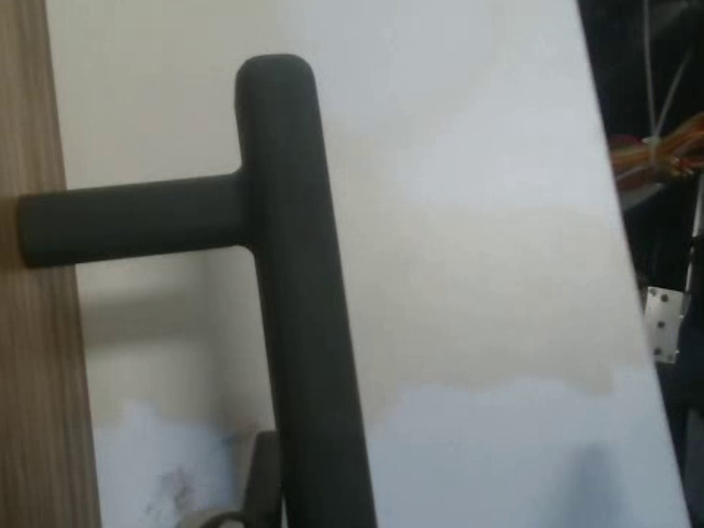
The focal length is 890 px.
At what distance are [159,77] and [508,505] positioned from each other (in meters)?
0.14

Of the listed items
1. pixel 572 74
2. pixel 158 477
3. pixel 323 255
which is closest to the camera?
pixel 323 255

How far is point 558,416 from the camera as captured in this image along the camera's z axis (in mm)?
234

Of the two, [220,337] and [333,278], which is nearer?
[333,278]

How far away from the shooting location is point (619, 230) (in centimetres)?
24.4

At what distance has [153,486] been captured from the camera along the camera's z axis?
8.63 inches

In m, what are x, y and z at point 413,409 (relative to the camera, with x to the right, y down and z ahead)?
(0.016, 0.038, 0.229)

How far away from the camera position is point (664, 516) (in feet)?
0.76

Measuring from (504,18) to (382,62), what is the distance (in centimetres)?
3.7

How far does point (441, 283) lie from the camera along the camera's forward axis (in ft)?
0.77

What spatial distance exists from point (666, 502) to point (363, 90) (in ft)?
0.44

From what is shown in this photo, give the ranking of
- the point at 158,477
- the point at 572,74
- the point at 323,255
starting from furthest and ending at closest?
the point at 572,74
the point at 158,477
the point at 323,255

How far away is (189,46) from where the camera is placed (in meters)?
0.24

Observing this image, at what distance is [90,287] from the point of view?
226mm

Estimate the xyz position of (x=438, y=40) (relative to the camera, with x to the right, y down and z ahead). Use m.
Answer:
(0.023, -0.061, 0.247)

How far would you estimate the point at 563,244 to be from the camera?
0.24 meters

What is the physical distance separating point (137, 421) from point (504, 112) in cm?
12.7

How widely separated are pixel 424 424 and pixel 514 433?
2.4 centimetres

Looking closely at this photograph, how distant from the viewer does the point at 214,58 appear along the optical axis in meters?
0.24

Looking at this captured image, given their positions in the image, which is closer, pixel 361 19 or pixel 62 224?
pixel 62 224

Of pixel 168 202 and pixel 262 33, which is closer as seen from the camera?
pixel 168 202

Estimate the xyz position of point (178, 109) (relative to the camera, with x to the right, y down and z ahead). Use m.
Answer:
(-0.046, -0.041, 0.236)

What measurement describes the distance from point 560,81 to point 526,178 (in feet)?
0.10
